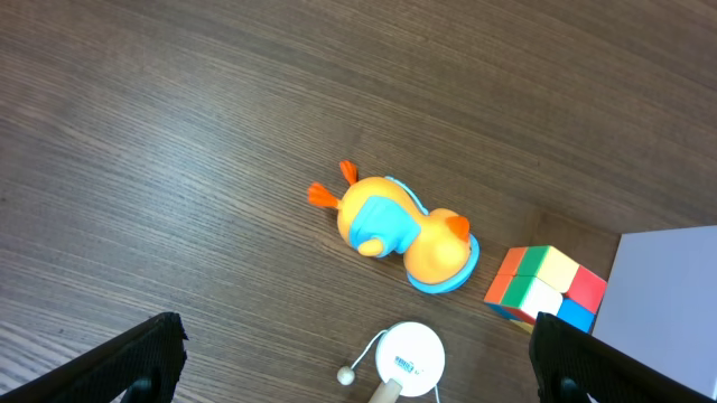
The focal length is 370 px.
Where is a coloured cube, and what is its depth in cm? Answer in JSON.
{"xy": [586, 291], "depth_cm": 24.1}
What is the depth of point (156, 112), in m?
0.27
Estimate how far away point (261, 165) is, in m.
0.28
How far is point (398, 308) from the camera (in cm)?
27.0
